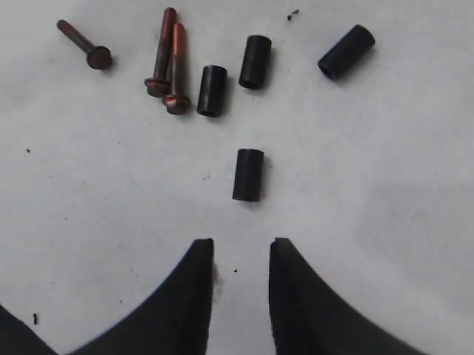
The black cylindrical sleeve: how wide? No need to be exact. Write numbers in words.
two centimetres
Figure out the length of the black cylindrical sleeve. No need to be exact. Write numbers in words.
three centimetres
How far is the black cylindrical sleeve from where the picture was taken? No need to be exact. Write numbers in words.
twenty-four centimetres
